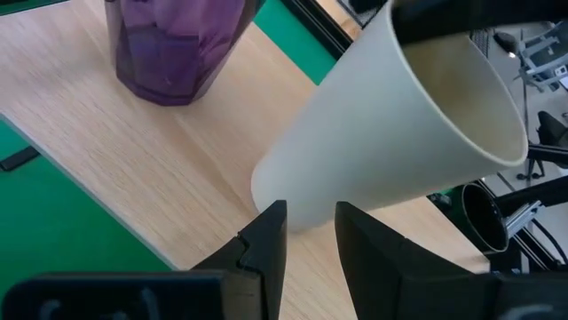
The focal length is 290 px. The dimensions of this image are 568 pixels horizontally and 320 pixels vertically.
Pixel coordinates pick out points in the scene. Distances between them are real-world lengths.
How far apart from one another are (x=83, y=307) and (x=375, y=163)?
9.5 centimetres

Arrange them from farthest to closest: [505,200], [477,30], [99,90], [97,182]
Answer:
[505,200] → [99,90] → [97,182] → [477,30]

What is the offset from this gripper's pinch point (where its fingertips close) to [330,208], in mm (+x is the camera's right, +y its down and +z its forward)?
(12, 3, 34)

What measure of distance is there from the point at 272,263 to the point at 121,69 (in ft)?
0.51

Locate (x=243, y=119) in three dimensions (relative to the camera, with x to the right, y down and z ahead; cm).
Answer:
(-3.1, -3.2, 21.1)

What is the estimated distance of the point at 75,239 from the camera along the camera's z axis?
252mm

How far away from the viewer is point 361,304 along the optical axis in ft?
0.26

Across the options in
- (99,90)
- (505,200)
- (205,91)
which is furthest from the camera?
(505,200)

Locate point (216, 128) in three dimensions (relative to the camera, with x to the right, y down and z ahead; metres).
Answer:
(-0.047, -0.024, 0.196)

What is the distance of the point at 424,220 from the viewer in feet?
0.88

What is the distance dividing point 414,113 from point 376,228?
0.122 ft

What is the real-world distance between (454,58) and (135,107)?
17.3cm

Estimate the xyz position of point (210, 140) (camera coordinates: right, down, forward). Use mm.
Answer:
(-50, -15, 190)

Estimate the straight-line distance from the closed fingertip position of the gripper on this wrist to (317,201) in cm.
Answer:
3.4

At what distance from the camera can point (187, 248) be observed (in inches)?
6.07

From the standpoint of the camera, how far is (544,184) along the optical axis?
529 mm

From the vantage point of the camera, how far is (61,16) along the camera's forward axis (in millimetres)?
173

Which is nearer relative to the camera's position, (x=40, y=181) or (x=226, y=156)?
(x=226, y=156)

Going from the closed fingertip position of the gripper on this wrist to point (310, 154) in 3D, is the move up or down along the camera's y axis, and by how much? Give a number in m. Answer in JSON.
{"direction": "up", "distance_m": 0.023}

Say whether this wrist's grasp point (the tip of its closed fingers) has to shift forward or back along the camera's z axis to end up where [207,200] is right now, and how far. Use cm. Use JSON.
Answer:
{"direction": "forward", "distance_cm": 6.2}

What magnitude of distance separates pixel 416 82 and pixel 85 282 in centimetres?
8.9

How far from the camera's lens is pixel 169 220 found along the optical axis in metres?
0.16

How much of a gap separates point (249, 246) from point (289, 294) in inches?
4.71

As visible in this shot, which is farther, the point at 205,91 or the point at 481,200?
the point at 481,200

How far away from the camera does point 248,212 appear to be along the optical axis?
18.1 cm

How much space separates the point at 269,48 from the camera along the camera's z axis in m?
0.26

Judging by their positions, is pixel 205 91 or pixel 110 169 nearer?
pixel 110 169
